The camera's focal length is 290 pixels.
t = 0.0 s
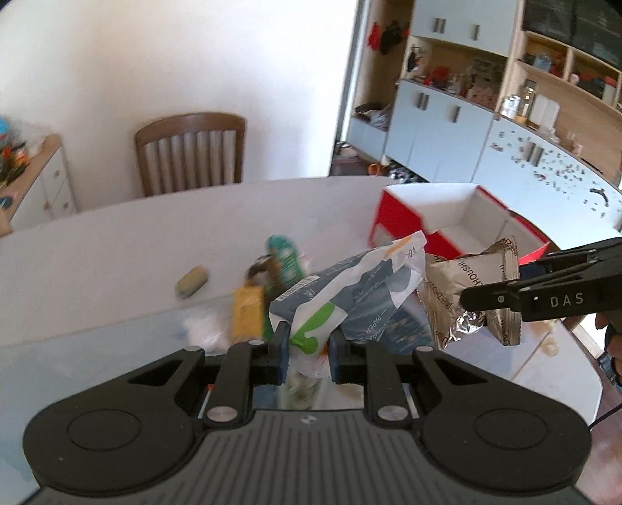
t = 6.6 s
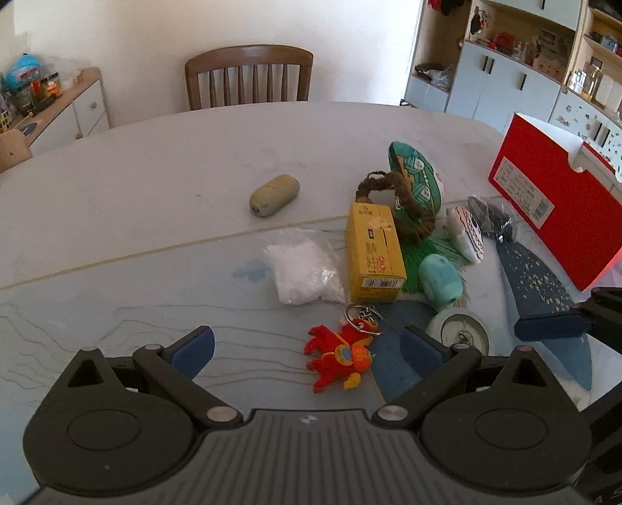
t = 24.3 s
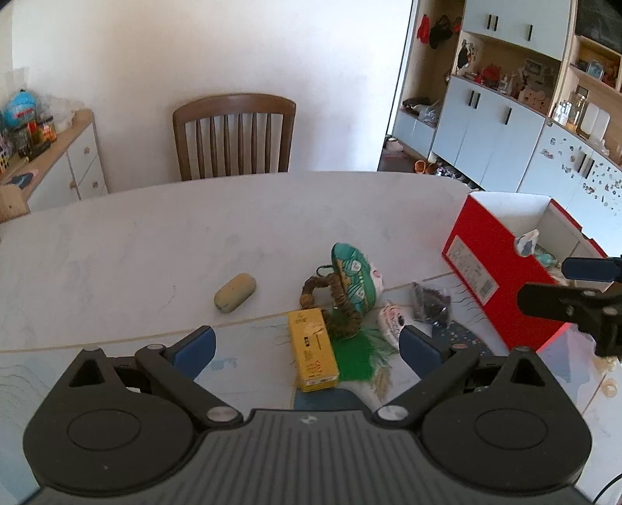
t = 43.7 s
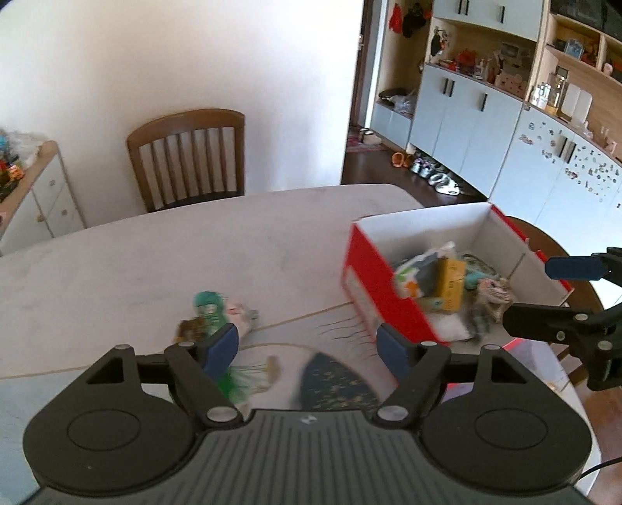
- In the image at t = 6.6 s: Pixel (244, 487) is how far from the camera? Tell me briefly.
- Close to 1.6 inches.
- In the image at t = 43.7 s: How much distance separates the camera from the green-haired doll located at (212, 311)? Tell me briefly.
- I'd say 13.1 inches.
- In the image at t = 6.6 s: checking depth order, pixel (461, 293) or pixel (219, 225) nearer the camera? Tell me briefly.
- The nearer one is pixel (461, 293).
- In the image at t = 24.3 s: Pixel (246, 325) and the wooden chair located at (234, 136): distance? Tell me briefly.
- Looks like 36.3 inches.
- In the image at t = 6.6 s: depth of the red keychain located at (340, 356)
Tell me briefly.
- Somewhere near 6.3 inches.
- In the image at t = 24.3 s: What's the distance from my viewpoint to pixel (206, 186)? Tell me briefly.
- 18.8 inches.
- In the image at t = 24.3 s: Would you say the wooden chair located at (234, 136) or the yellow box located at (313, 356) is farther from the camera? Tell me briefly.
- The wooden chair is deeper.
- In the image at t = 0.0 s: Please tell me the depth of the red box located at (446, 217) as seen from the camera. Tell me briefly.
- Around 22.2 inches.
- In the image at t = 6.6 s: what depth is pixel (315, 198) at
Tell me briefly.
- The camera is 10.2 inches from pixel (315, 198).
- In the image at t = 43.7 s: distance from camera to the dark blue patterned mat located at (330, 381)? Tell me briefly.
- I'd say 12.7 inches.
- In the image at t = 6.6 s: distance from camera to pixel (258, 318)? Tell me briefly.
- Estimated at 7.0 inches.
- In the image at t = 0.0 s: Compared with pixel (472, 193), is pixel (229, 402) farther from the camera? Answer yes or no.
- no
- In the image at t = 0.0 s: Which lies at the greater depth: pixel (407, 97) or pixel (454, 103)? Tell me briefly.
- The more distant is pixel (407, 97).
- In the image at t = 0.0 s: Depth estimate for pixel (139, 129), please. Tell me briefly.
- Estimated at 34.9 inches.
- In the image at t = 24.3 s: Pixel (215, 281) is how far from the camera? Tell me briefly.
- Close to 13.2 inches.
